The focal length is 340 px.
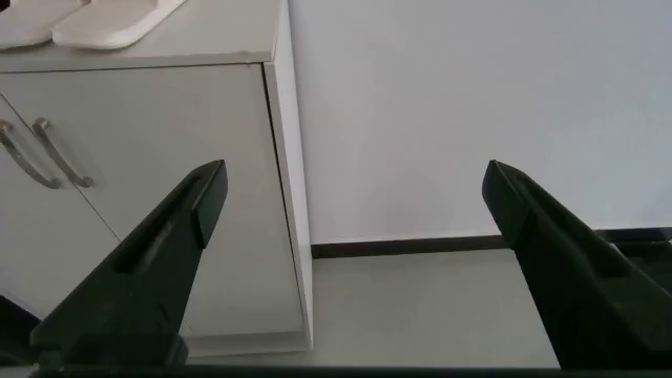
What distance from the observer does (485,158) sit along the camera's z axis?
2.371 feet

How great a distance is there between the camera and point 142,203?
1.428 ft

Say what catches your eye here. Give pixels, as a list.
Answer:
- floor [421, 305]
